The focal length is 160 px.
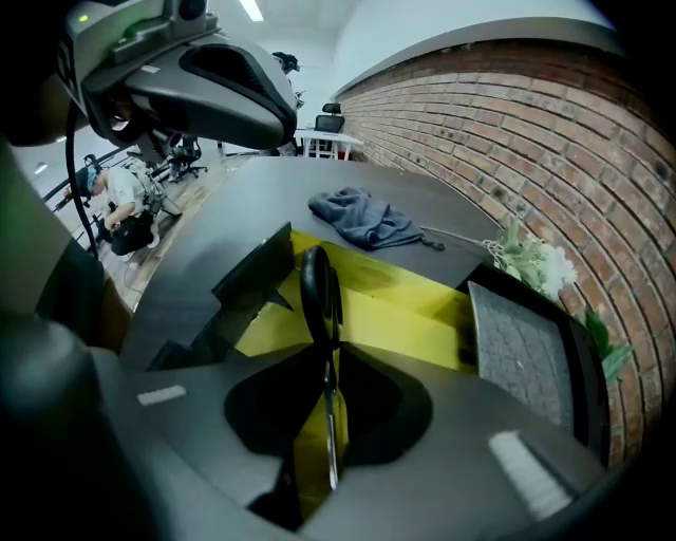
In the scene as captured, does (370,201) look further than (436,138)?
No

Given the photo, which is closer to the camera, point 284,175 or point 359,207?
point 359,207

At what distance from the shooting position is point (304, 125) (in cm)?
254.8

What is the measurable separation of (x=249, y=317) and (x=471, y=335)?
21.4 cm

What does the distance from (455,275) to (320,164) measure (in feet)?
1.581

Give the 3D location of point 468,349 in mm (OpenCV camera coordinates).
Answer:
(130, 82, 120)

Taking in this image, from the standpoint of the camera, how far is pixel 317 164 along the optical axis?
46.2 cm

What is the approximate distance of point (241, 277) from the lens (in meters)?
0.097

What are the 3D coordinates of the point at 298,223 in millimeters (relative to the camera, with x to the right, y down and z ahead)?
(-54, -62, 225)

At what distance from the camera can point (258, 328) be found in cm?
12.0

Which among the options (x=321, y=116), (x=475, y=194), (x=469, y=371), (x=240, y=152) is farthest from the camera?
(x=240, y=152)

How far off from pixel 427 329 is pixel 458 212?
0.405m

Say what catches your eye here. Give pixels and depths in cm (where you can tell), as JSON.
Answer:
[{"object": "crumpled blue cloth", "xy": [364, 219], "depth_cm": 21.8}, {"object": "scissors", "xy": [315, 280]}, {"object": "brick wall", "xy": [508, 115]}, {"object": "black tray", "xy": [519, 349]}, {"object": "container", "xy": [411, 332], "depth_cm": 13.0}]

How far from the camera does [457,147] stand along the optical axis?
49.1 cm

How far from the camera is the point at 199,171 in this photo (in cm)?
236.6

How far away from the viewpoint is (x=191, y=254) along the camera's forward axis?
0.161 meters

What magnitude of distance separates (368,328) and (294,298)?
0.232 ft

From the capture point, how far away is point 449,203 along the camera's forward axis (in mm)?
404
